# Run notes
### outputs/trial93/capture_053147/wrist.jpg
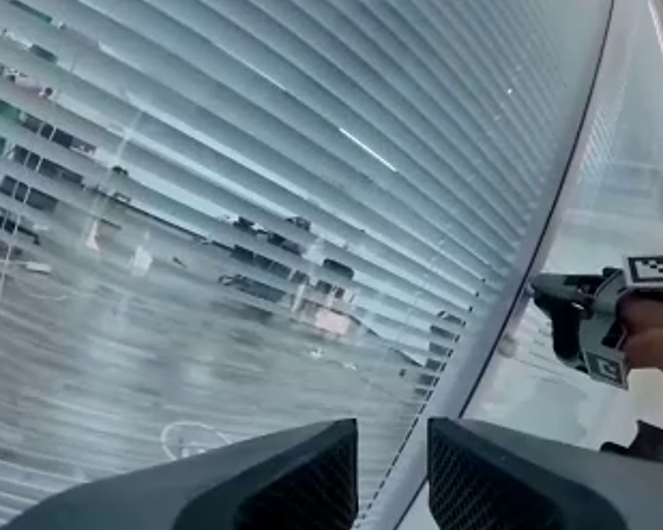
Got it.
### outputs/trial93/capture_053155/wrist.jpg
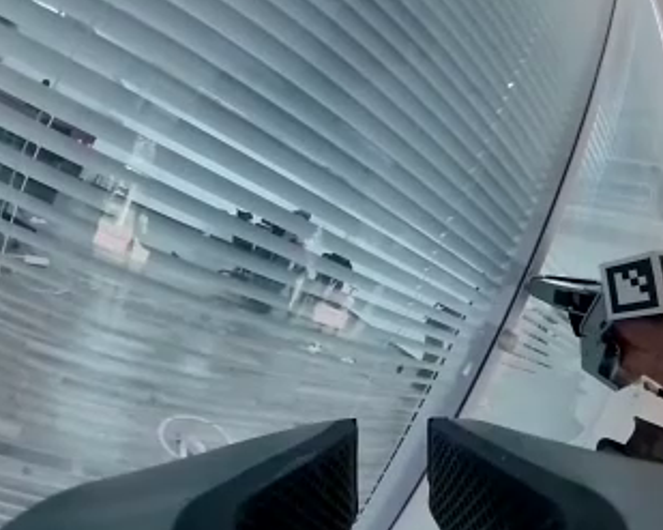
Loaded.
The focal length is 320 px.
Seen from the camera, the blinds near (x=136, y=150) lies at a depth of 21.0 cm.
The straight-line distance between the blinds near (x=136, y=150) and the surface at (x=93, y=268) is 8.9 cm.
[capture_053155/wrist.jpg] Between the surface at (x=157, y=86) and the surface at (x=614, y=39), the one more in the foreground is the surface at (x=157, y=86).
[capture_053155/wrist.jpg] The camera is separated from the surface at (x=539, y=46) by 33.6 cm.
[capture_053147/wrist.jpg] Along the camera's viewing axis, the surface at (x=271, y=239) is 27.3 cm out.
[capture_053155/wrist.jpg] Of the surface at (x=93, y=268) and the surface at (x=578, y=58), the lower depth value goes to the surface at (x=93, y=268).
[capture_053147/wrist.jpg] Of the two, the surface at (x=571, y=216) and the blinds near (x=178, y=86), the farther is the surface at (x=571, y=216).
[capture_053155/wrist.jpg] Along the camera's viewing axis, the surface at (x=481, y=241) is 37.8 cm out.
